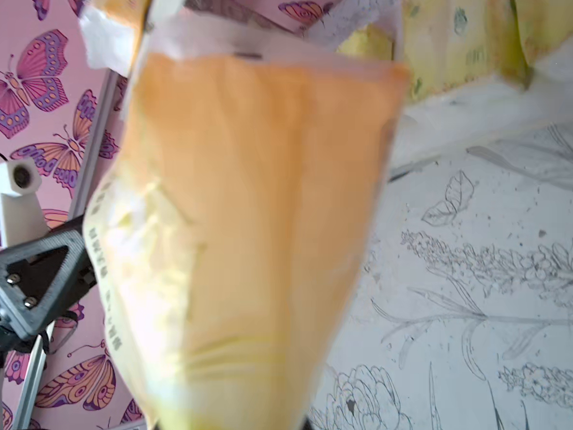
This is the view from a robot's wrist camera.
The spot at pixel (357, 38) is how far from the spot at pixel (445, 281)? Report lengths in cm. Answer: 27.2 cm
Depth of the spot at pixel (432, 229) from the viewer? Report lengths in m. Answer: 0.406 m
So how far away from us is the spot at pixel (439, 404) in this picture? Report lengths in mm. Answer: 369 mm
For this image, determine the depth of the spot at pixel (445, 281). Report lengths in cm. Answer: 38.5 cm
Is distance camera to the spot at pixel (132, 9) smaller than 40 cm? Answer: yes
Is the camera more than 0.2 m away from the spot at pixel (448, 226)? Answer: yes
